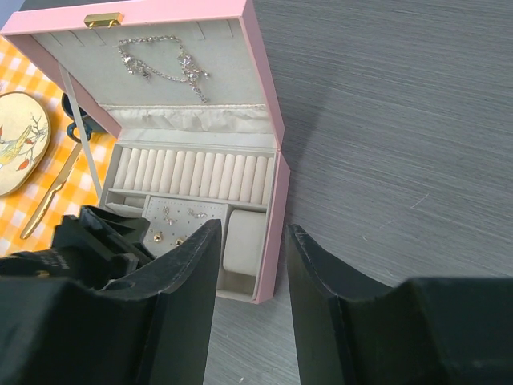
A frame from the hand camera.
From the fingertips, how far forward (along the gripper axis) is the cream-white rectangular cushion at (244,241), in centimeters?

10.0

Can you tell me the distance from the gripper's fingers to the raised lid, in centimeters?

15.7

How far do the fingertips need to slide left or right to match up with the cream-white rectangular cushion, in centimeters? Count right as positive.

-1.2

